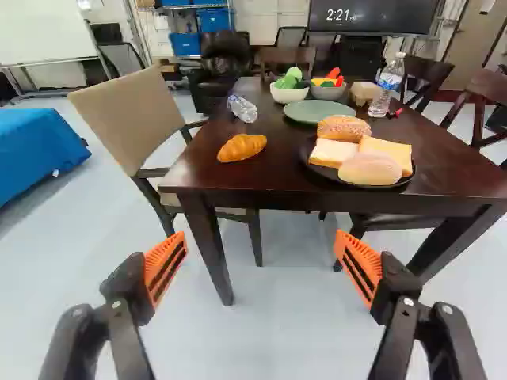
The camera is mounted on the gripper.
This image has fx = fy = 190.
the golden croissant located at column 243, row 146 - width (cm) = 6.1
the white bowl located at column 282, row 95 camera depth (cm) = 75.7
